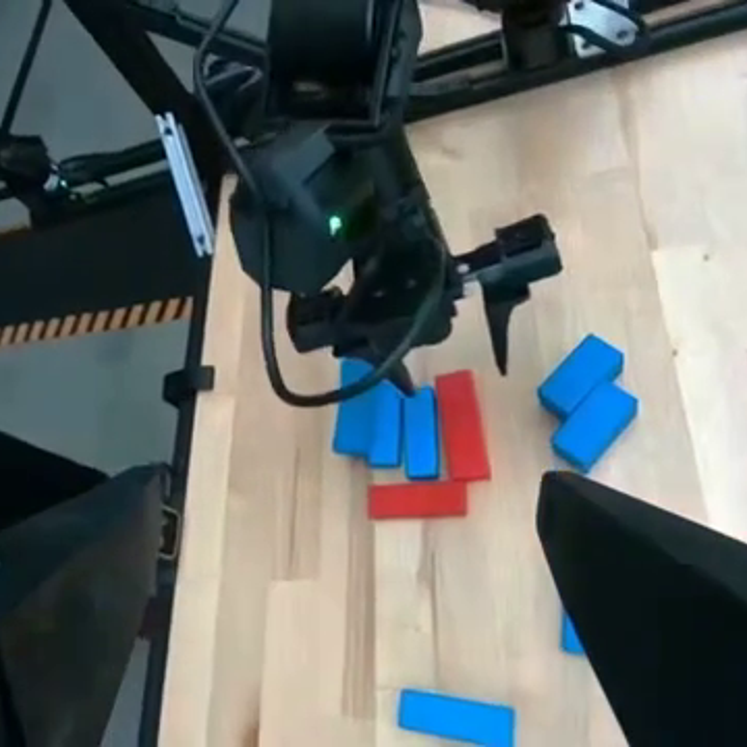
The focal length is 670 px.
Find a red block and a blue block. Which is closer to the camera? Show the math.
Red block: pixel (455, 384), depth ≈ 55.6 cm
Blue block: pixel (590, 366), depth ≈ 49.4 cm
Depths: 49.4 < 55.6
Closer: blue block
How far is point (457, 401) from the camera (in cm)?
54.8
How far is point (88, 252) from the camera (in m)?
2.339
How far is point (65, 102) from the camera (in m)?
2.559
